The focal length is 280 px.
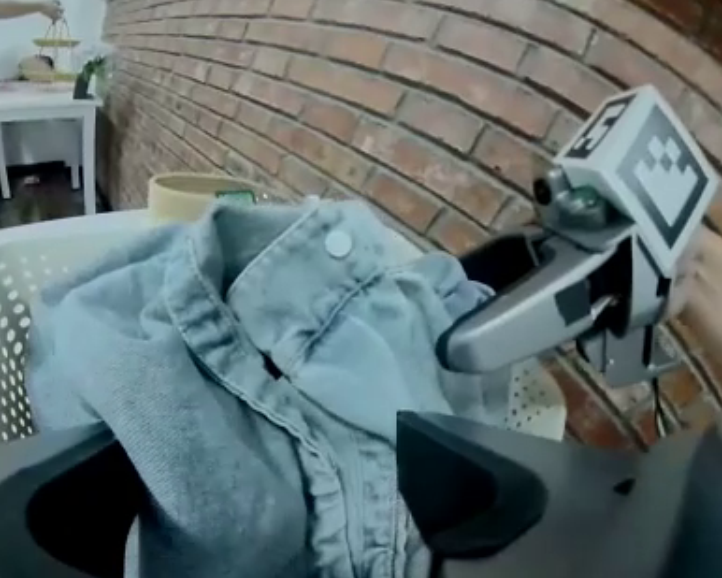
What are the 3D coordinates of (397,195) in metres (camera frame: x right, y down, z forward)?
(0.056, -0.134, 0.410)

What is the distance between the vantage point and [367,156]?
41.8 centimetres

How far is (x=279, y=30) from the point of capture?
1.375ft

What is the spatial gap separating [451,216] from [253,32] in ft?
1.825

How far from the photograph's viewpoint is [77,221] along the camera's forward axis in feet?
0.360

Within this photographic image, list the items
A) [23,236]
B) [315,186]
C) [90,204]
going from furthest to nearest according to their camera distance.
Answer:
[90,204]
[315,186]
[23,236]

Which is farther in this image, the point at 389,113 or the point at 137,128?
the point at 137,128

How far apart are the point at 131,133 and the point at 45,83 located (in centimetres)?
56.5

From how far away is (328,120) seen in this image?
43.0 cm

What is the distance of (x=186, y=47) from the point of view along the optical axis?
0.560m

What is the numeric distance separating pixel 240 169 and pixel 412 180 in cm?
39.3

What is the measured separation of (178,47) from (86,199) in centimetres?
92.8

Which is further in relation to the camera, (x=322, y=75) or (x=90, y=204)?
(x=90, y=204)

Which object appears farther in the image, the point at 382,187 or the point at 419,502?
the point at 382,187

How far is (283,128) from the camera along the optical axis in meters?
0.478

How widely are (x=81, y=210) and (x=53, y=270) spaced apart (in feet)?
6.146

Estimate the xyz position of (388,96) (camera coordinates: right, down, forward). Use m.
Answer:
(0.053, -0.277, 0.376)

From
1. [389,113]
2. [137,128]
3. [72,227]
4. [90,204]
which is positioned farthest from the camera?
[90,204]

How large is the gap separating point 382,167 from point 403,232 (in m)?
0.102

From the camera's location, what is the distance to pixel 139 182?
89.1cm

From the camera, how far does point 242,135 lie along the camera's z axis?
1.752 feet

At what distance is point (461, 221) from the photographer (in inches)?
14.86

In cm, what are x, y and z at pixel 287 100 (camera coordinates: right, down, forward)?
(-11.8, -35.5, 45.7)
